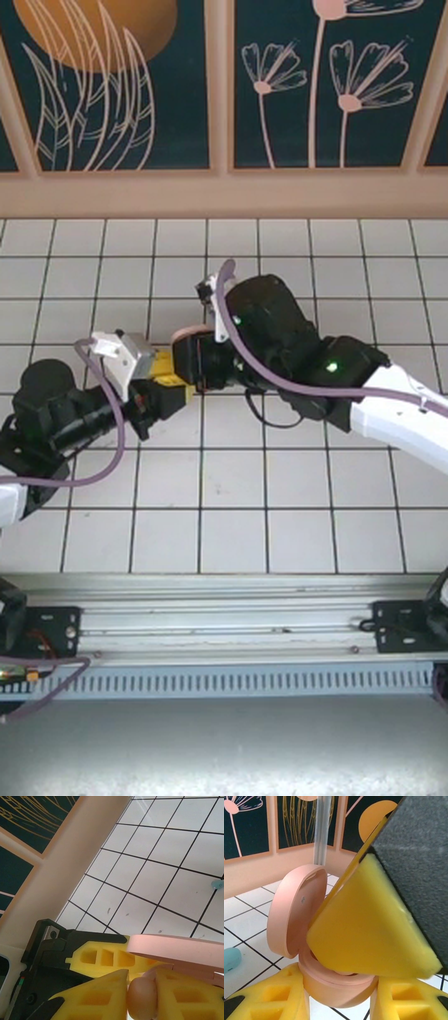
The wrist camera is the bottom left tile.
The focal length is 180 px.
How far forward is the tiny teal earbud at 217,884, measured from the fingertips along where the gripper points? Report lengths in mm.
Around 272 mm forward.
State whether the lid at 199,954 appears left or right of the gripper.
Easy: right.
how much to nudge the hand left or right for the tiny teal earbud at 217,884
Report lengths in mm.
Probably 149 mm to the right.
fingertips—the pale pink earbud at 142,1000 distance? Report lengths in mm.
21 mm, roughly.
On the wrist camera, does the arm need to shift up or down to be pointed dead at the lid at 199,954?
Go up.
